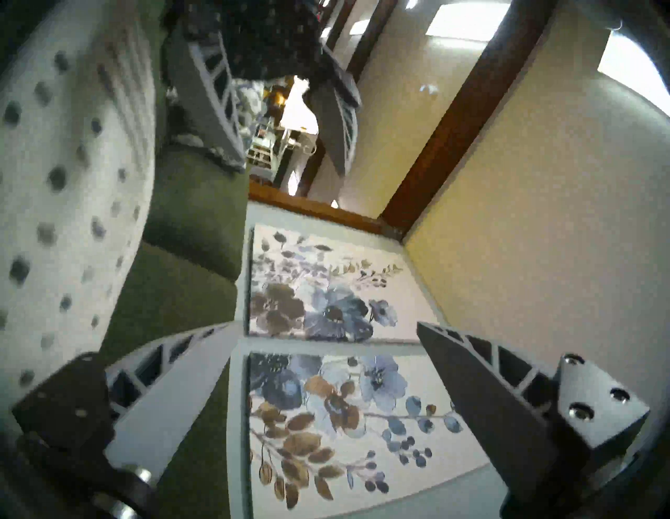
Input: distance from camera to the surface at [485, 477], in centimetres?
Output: 95.7 centimetres
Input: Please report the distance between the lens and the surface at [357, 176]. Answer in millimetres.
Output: 3552 millimetres
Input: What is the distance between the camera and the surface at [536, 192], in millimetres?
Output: 1386 millimetres
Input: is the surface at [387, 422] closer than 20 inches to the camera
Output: No
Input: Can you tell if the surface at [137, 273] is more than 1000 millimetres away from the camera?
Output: No
